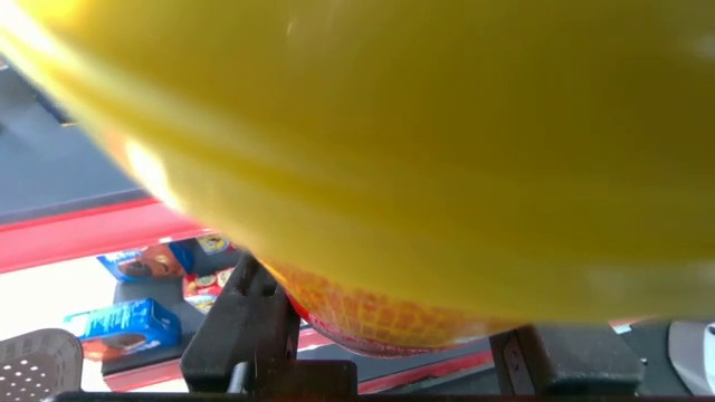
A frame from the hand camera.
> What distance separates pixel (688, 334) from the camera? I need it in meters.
0.300
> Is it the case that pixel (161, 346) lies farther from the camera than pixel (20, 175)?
yes
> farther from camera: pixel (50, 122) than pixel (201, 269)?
no
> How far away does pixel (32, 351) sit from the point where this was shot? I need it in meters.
0.262
